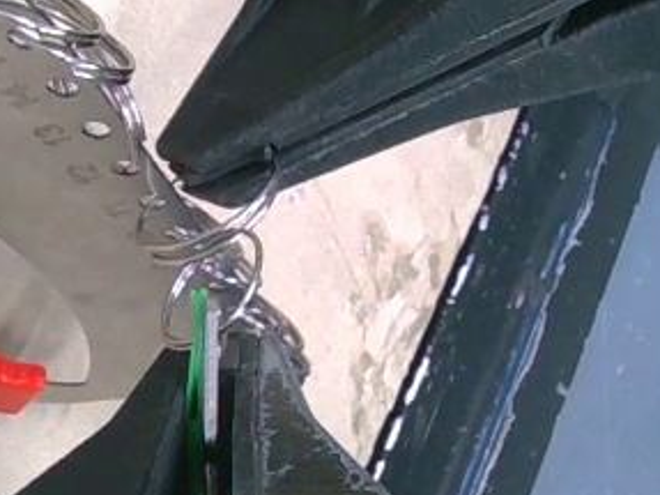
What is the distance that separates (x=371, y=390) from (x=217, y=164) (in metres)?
0.22

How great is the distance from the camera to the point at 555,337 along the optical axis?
45.4cm

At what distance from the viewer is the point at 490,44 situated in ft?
0.45

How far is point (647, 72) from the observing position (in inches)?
5.74

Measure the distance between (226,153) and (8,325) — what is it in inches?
4.36

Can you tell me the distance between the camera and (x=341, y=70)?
13.5 cm

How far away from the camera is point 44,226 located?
0.498 ft

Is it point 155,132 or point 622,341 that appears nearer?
point 155,132

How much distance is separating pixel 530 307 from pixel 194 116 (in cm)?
30.9

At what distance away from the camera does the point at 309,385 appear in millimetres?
331

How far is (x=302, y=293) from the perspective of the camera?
32.0 centimetres

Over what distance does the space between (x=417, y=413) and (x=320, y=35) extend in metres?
0.26

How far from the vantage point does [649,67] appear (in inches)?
5.72

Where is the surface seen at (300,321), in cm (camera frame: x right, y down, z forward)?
(-1.0, 2.3, 32.1)

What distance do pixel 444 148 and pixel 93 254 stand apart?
237mm

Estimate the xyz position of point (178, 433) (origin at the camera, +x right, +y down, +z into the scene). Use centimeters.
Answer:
(-1.6, 1.9, 10.3)

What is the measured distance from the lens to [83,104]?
0.13 m

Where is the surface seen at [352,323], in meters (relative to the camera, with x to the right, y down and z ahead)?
(0.007, 0.026, 0.344)

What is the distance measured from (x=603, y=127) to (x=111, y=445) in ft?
1.33
